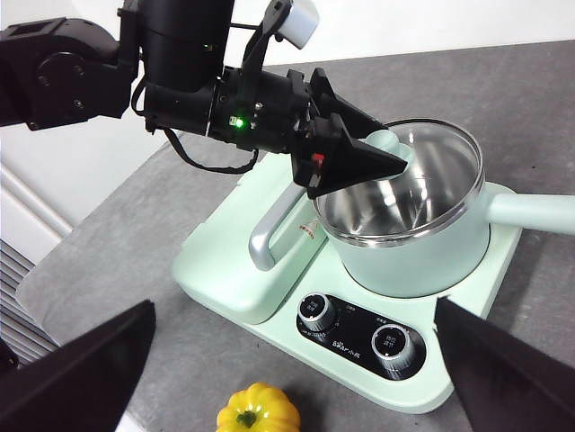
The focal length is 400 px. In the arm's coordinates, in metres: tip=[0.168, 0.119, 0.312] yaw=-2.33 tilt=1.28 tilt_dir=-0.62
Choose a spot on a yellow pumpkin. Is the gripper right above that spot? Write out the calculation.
Yellow pumpkin: at (260, 409)
Spot straight below the gripper: below the image
Offset right in the image: about -0.144 m
Offset up in the image: about 0.099 m
Image right, in the arm's axes = (cos(yaw), sin(yaw)) = (cos(-2.33), sin(-2.33)) = (-0.688, -0.725)
Image up, in the arm's axes = (-sin(yaw), cos(yaw)) = (0.725, -0.688)
Move = offset right * image right + offset up * image up = -0.144 * (-0.688, -0.725) + 0.099 * (0.725, -0.688) = (0.171, 0.036) m
Goal = tip + move = (0.168, 0.119) + (0.171, 0.036) = (0.339, 0.155) m
Length of the move = sqrt(0.171^2 + 0.036^2) = 0.175 m
Lined up (within 0.02 m)? 0.175 >= 0.02, so no
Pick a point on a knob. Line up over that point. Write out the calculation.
Knob: at (316, 312)
Spot straight below the gripper: below the image
Offset right in the image: about -0.073 m
Offset up in the image: about 0.167 m
Image right, in the arm's axes = (cos(yaw), sin(yaw)) = (cos(-2.33), sin(-2.33)) = (-0.688, -0.725)
Image up, in the arm's axes = (-sin(yaw), cos(yaw)) = (0.725, -0.688)
Move = offset right * image right + offset up * image up = -0.073 * (-0.688, -0.725) + 0.167 * (0.725, -0.688) = (0.171, -0.062) m
Goal = tip + move = (0.168, 0.119) + (0.171, -0.062) = (0.339, 0.057) m
Length of the move = sqrt(0.171^2 + (-0.062)^2) = 0.182 m
Lined up already (within 0.02 m)? 0.182 >= 0.02, so no
